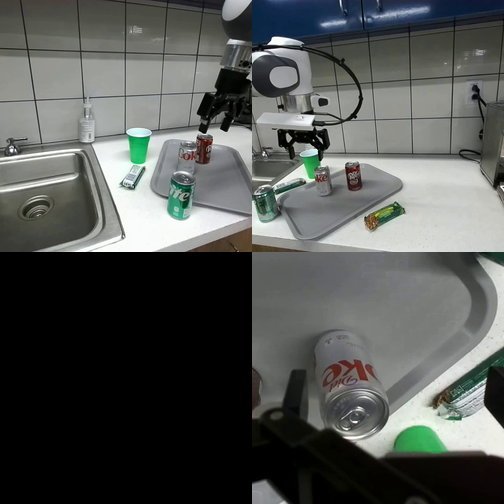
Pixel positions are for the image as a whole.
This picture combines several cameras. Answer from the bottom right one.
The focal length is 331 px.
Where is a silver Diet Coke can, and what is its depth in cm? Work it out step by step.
Position in the image: (346, 383)
Opposite edges: (318, 388), (378, 380)
Apparent size = √((378 − 318)² + (388 − 380)²) = 61 px
Actual size ≈ 5.3 cm
Distance from the camera = focal length × actual size ÷ apparent size = 331 × 5.3 ÷ 61 = 28.8 cm
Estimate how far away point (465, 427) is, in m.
0.438
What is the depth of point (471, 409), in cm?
39.0
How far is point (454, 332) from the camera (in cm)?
36.3
